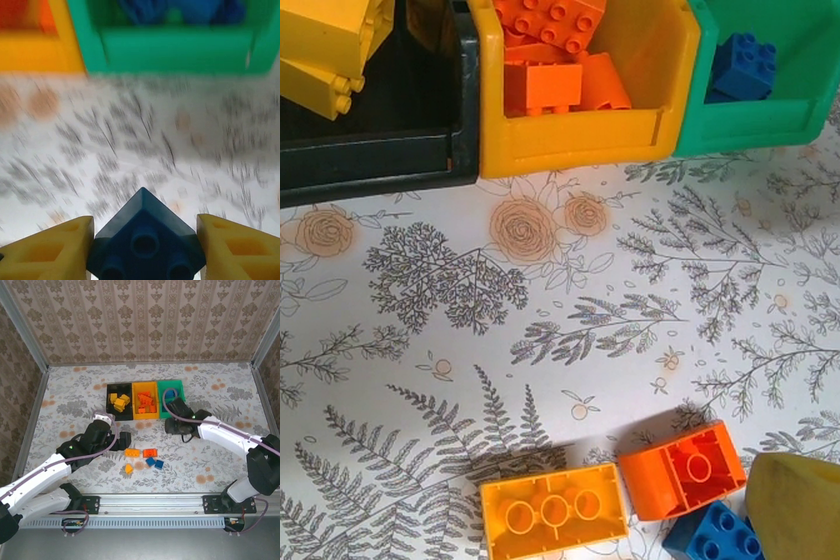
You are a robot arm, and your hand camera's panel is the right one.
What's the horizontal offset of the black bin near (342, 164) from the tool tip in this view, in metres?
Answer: About 0.07 metres left.
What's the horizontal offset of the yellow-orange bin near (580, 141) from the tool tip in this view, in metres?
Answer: About 0.04 metres right.
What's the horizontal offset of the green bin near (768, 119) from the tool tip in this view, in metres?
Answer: About 0.17 metres right.
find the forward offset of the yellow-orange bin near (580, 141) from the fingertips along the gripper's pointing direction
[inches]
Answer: 8 inches forward.
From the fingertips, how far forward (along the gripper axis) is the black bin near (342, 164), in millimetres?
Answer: Approximately 153 millimetres.
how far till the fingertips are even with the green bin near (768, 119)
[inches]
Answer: I'd say 10 inches.
